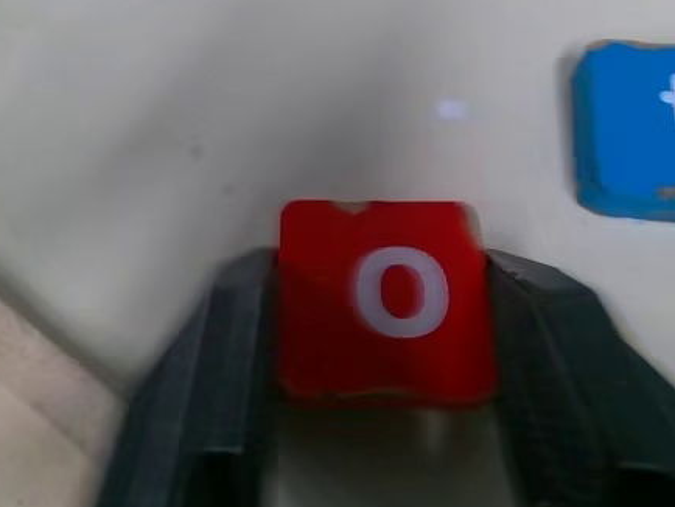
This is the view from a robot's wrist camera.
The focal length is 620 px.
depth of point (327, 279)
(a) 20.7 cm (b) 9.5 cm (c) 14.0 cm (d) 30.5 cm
b
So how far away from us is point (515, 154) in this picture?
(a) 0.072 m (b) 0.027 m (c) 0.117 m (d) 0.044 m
c
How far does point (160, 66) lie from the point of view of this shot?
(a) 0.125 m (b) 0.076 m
a
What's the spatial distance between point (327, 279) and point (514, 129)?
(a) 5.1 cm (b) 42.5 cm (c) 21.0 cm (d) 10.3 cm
a
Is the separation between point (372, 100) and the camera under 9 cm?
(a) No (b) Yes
a
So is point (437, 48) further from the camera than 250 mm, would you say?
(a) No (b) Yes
a
